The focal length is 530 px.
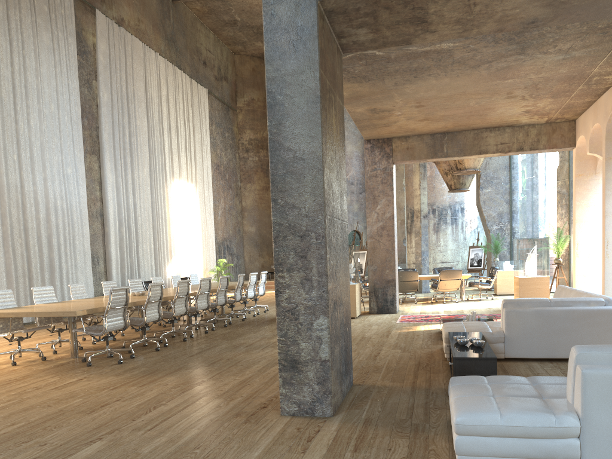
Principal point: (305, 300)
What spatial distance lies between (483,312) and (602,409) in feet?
28.1

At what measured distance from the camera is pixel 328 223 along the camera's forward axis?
14.0ft

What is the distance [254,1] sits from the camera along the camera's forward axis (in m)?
20.8

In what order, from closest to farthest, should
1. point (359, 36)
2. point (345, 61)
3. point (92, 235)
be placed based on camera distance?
1. point (359, 36)
2. point (345, 61)
3. point (92, 235)

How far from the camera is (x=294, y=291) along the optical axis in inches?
168

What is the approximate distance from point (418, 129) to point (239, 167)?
17.0 meters

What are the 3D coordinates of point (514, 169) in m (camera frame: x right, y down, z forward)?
(9.91, -6.22, 24.91)

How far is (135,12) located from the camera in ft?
57.0

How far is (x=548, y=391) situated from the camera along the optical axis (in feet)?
11.1

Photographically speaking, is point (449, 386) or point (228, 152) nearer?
point (449, 386)

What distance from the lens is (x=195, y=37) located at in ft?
71.3

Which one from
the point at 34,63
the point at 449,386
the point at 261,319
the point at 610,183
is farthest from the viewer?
the point at 34,63

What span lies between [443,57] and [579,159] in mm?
5323

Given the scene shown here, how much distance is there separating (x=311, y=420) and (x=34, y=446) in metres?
2.07

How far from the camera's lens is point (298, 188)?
4.18 metres

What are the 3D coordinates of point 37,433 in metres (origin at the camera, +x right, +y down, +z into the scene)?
(-2.13, 1.05, 4.17)

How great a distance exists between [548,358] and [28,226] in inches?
451

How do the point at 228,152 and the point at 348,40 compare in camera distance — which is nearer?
the point at 348,40

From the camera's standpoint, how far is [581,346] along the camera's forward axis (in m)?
3.08

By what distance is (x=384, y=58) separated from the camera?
22.5 ft

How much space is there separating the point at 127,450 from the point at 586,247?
1017 centimetres

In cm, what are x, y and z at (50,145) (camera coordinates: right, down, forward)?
(-639, -388, 1314)

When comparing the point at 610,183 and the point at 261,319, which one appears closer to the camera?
the point at 610,183
